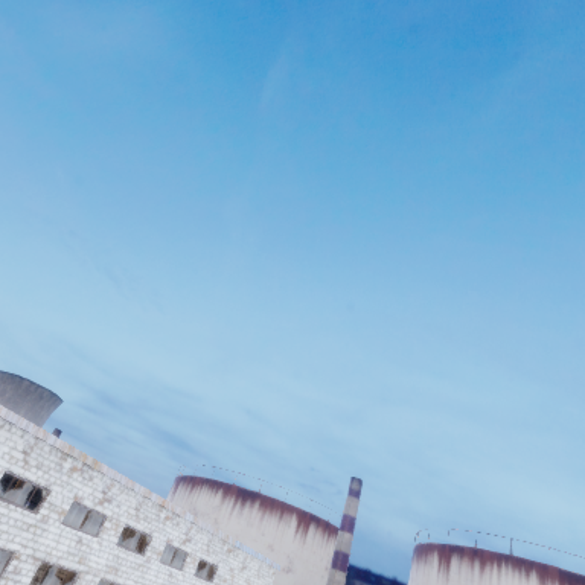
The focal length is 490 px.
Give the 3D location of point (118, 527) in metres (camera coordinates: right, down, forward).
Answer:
(-9.33, 12.36, 28.56)

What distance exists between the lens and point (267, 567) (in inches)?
1769

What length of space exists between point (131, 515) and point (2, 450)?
9.95m

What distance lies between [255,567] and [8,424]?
2813cm

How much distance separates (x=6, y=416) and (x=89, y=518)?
89.4 ft

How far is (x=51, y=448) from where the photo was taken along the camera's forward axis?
24.1m

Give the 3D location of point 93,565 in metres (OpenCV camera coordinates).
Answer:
(-10.05, 13.60, 27.26)

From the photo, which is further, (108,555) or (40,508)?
(108,555)

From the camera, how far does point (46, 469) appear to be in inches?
947

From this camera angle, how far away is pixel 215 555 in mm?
37475

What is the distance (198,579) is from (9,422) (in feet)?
66.2

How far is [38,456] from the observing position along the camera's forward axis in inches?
929

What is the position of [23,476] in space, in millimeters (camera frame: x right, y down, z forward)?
(-11728, 7773, 23040)

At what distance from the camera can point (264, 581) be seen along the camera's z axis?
44593mm

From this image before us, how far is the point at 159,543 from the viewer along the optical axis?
31774 mm

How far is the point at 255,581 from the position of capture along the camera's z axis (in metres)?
43.1

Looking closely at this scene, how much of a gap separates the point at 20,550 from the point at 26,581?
155 centimetres

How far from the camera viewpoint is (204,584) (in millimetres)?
36540

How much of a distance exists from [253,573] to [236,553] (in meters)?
3.99
